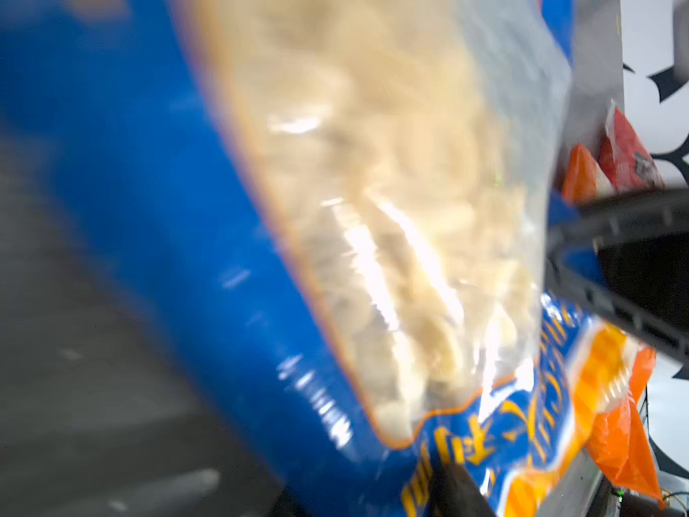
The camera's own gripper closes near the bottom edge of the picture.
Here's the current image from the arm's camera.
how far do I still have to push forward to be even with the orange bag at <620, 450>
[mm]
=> 145
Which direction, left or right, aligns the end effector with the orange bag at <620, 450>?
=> right
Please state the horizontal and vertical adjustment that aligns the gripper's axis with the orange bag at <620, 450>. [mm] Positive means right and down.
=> [216, 163]
